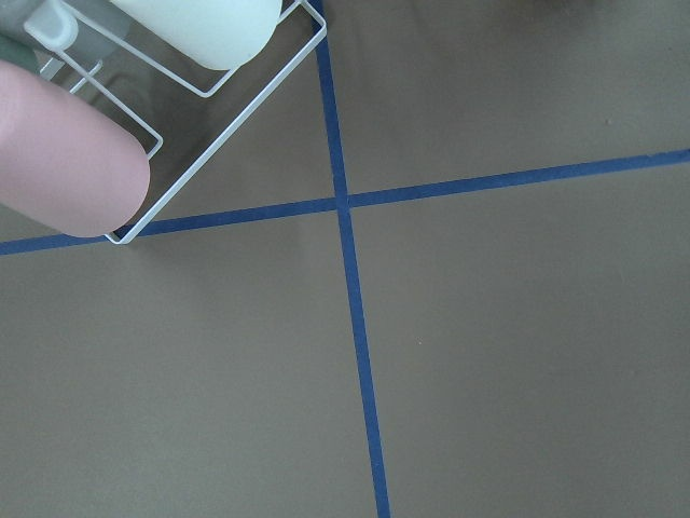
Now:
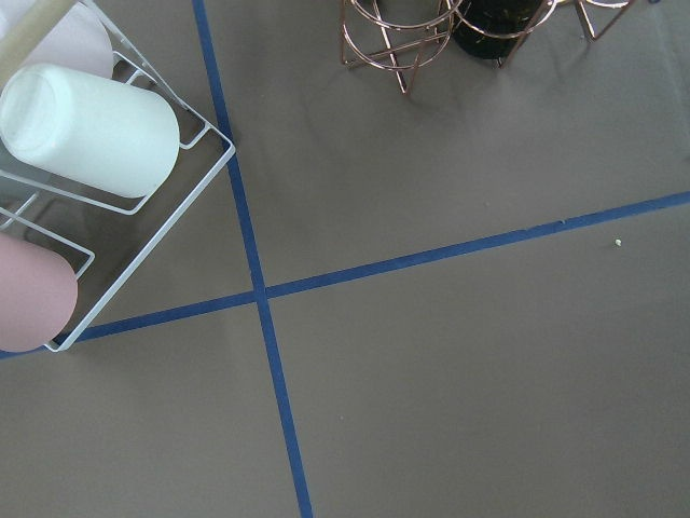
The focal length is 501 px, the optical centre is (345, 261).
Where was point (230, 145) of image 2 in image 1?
[321, 26]
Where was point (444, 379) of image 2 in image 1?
[536, 313]
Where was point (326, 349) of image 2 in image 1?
[409, 268]
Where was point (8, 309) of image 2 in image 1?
[79, 183]
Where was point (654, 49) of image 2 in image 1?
out of view
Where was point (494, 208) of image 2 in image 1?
[616, 127]
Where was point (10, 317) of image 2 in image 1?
[81, 194]
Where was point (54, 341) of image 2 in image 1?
[115, 233]
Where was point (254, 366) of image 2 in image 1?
[330, 280]
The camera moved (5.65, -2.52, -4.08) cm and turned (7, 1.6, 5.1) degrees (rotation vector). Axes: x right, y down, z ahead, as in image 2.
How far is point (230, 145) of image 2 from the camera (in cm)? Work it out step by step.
In image 1: (321, 26)
Lens distortion: small
With the camera's turn undone = (321, 26) rotated by (-7, -1.6, -5.1) degrees = (291, 100)
Disparity in x = 291 - 230 = 61 px
Pixels from centre = 291 - 345 = -54 px
Depth = (focal length * move right - pixels from centre * move ahead) / disparity = (501 * 5.65 - (-54) * (-4.08)) / 61 = (2830.65 - 220.32) / 61 = 2610.33 / 61 = 42.8 cm
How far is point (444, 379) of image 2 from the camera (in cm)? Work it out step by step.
In image 1: (536, 313)
Lens distortion: small
With the camera's turn undone = (536, 313) rotated by (-7, -1.6, -5.1) degrees = (530, 358)
Disparity in x = 530 - 444 = 86 px
Pixels from centre = 530 - 345 = 185 px
Depth = (focal length * move right - pixels from centre * move ahead) / disparity = (501 * 5.65 - 185 * (-4.08)) / 86 = (2830.65 - (-754.8)) / 86 = 3585.45 / 86 = 41.7 cm
